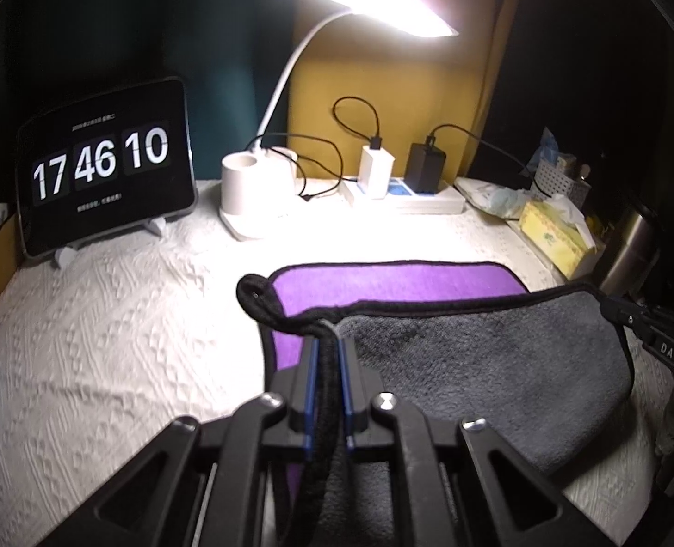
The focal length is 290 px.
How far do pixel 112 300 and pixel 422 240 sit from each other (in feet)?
1.164

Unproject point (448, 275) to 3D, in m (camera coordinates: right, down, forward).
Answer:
(0.123, 0.002, 0.295)

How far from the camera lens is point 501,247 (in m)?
0.366

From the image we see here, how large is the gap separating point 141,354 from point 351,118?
376mm

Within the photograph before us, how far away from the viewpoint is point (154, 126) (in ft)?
0.845

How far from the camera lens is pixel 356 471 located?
3.52 inches

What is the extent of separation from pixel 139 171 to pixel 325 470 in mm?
350

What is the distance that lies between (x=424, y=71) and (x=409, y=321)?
346 mm

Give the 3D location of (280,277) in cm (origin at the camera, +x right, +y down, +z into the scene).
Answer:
(-5.3, 0.4, 26.1)

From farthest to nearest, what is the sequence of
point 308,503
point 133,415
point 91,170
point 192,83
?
point 192,83
point 91,170
point 133,415
point 308,503

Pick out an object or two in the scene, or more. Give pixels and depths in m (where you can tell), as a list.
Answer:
- towel (489, 365): 0.134 m
- lamp (374, 5)
- tabletop (95, 328): 0.179 m

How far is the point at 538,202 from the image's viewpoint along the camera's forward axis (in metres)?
0.344

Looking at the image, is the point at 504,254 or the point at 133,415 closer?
the point at 133,415

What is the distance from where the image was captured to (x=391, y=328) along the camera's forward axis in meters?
0.140

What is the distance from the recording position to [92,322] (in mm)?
181

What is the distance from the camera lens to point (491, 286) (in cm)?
29.1

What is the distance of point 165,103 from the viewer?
0.256 metres

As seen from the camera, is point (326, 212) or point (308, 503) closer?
point (308, 503)
